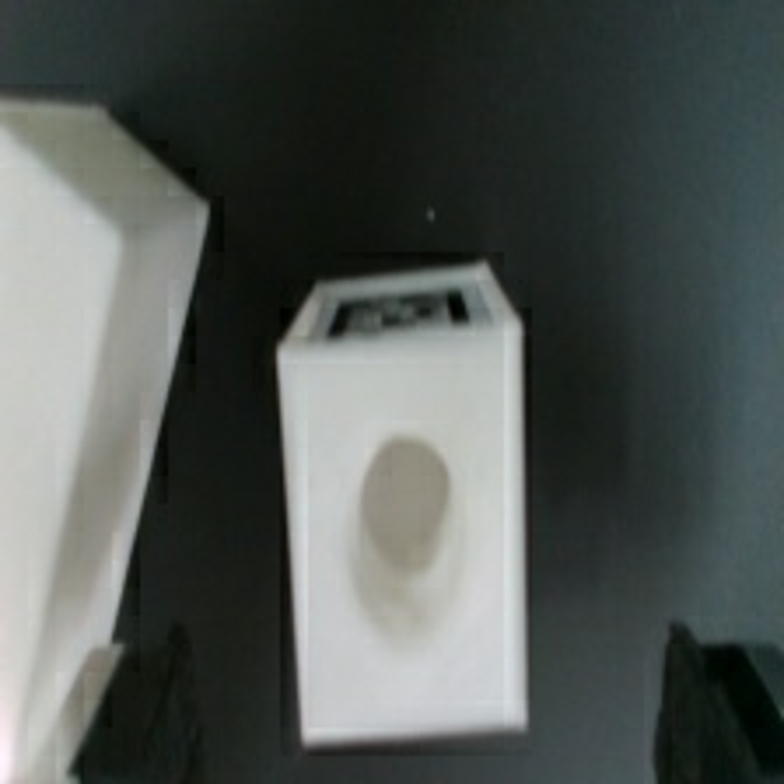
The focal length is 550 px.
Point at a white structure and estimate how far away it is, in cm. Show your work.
Pixel: (400, 397)
Edges: (287, 511), (521, 496)
Size in pixels = sqrt((521 - 287)^2 + (511 - 496)^2) = 234 px
Physical size: about 3.1 cm
Depth = focal length * physical size / size in pixels = 550 * 3.1 / 234 = 7.3 cm
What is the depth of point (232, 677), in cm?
11.1
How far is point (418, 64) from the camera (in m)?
0.095
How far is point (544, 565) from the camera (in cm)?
10.6
